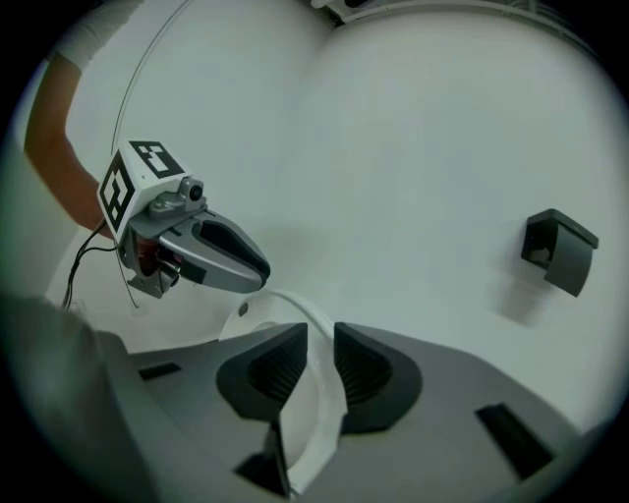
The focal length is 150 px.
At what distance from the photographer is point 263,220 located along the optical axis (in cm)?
53.4

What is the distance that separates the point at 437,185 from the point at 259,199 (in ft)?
1.92

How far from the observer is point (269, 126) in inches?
22.50

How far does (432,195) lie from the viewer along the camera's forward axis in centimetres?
27.8

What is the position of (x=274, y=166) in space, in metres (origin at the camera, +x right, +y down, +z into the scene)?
(-0.178, -0.339, 0.538)

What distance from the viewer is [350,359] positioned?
8.3cm

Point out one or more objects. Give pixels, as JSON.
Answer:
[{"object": "black wall fixture", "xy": [557, 251]}, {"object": "toilet seat", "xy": [320, 398]}]

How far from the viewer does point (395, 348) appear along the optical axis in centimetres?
6.3

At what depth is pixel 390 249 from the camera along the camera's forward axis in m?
0.32

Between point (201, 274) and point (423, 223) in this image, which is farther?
point (423, 223)

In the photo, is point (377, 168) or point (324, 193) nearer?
point (377, 168)

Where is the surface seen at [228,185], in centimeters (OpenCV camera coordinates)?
(-42.8, -31.0, 60.5)

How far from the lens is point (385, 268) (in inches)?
12.63

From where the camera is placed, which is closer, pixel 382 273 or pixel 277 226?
pixel 382 273

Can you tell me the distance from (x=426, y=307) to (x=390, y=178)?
313mm

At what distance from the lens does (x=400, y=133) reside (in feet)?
1.04

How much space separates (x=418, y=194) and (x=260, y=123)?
0.79m

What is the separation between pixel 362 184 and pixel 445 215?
217 millimetres
